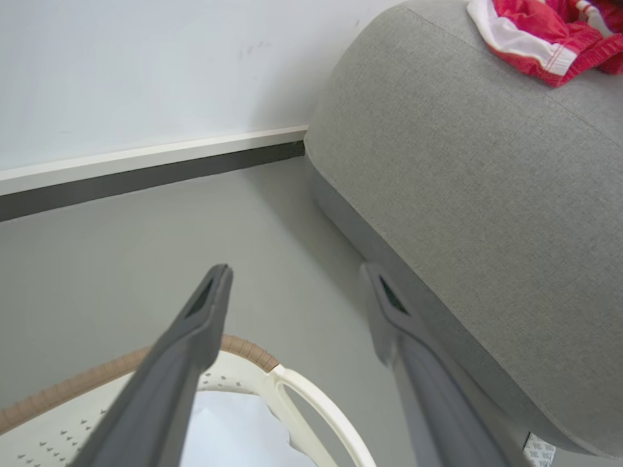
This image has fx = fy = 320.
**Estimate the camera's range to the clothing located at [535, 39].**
29.1 centimeters

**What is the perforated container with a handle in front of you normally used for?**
It is normally used for holding and carrying things such as laundry.

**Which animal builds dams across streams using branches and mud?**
Beavers build dams across streams using branches and mud.

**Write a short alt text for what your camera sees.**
A robot gripper is held over a pale basket beside a grey upholstered seat with a red and white garment on top.

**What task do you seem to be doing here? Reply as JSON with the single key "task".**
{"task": "picking up laundry and putting it in a basket"}

